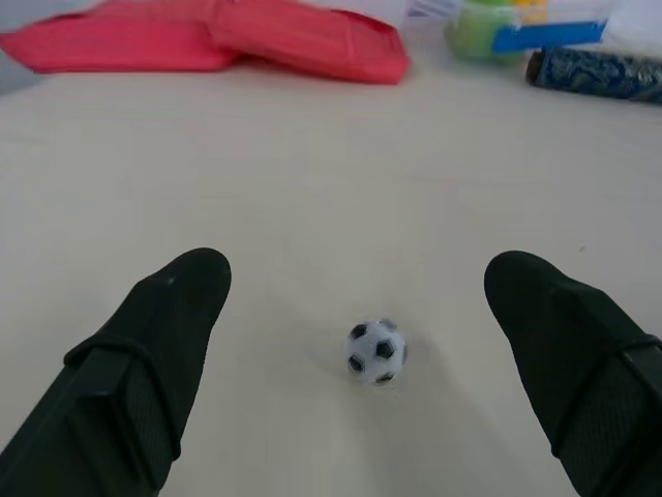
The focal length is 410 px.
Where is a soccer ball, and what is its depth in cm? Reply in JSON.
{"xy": [375, 347], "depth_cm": 14.6}
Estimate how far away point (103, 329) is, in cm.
6.5
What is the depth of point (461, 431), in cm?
13.3
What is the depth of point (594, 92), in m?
0.411
